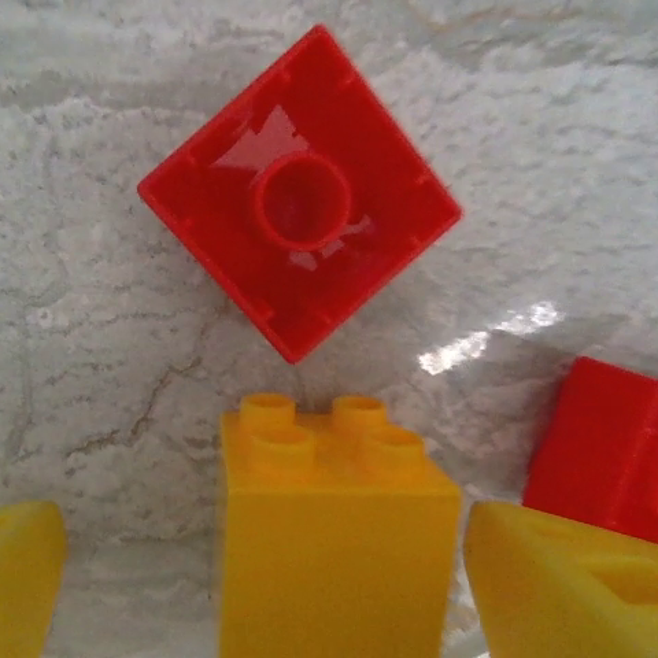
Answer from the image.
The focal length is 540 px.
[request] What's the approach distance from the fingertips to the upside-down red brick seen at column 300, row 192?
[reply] 0.9 cm
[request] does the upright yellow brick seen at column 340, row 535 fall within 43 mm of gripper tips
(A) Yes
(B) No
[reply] A
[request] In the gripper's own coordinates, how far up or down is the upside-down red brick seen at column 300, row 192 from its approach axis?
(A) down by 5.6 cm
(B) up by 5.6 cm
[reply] B
